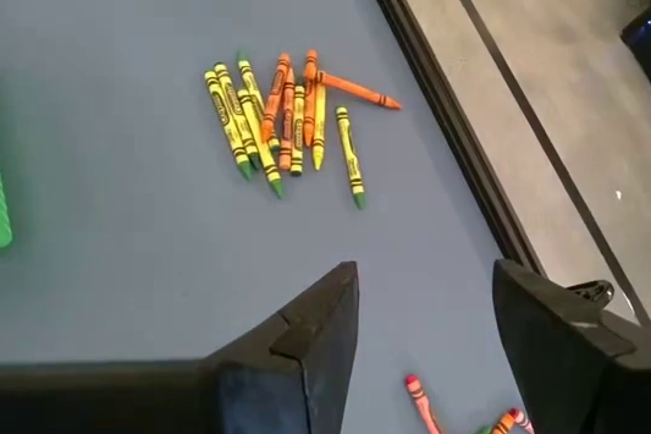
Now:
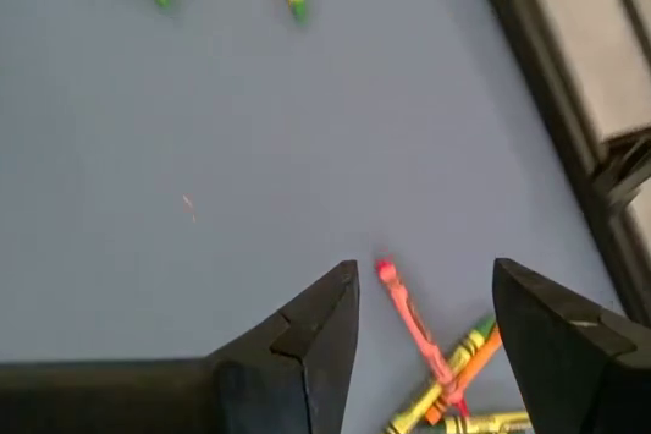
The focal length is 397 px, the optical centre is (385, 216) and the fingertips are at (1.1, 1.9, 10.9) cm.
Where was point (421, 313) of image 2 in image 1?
[439, 422]
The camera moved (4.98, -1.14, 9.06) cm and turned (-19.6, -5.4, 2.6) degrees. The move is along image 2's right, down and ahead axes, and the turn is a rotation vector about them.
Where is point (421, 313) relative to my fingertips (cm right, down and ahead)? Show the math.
In image 1: (439, 422)
Lens distortion: small
With the camera's turn undone = (439, 422) rotated by (19.6, 5.4, -2.6) degrees = (476, 269)
Shift in x = 476 - 421 = 55 px
Pixels from centre = 476 - 385 = 91 px
Depth = (focal length × move right - pixels from centre × move ahead) / shift = (397 × 4.98 - 91 × 9.06) / 55 = (1977.06 - 824.46) / 55 = 1152.6 / 55 = 21.0 cm
Right of the camera = (x - centre x) × depth / focal length = (421 - 385) × 21.0 / 397 = 1.9 cm
Down from the camera = (y - centre y) × depth / focal length = (313 - 216) × 21.0 / 397 = 5.1 cm
Offset = (right, down, depth) - fingertips = (1.9, 5.1, 21.0) - (1.1, 1.9, 10.9) = (0.8, 3.2, 10.1) cm
Between the fingers? no
